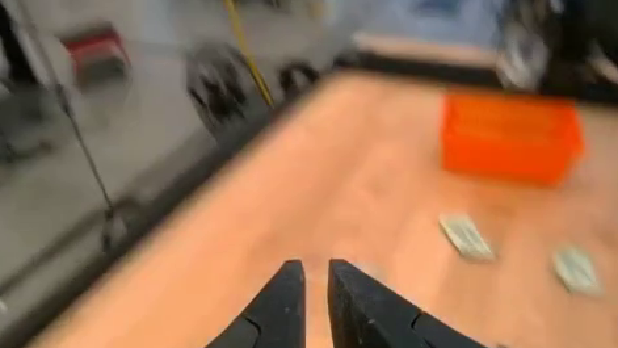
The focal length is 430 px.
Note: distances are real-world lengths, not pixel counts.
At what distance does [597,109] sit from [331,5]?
12.626 ft

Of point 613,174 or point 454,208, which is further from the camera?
point 613,174

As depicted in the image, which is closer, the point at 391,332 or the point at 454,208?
the point at 391,332

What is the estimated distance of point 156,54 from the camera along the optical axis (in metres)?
3.452

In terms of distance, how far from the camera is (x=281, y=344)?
0.205ft

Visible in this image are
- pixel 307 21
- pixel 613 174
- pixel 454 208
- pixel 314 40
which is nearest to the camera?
pixel 454 208

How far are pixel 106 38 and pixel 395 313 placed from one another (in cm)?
339.9

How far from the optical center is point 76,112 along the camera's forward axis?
105.71 inches

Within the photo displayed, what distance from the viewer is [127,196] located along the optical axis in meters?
1.937

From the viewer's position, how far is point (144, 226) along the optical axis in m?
0.460

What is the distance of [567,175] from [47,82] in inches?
124.37

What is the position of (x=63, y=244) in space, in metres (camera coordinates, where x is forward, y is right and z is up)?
(1.684, -1.031, -0.296)

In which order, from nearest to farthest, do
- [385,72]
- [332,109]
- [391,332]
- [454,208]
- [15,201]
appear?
[391,332] → [454,208] → [332,109] → [385,72] → [15,201]

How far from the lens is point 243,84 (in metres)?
1.900

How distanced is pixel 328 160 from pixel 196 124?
205.5cm

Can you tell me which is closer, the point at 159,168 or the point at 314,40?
the point at 159,168

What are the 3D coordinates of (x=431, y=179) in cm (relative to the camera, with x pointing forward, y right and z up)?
(53.9, 14.9, -0.7)

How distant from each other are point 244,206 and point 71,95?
2.944 meters

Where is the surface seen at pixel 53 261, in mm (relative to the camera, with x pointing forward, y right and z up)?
(1599, -1026, -351)

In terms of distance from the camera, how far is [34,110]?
104.56 inches

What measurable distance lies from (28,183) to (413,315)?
2463 mm

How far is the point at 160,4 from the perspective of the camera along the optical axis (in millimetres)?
4539

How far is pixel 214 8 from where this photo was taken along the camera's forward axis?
4351 mm
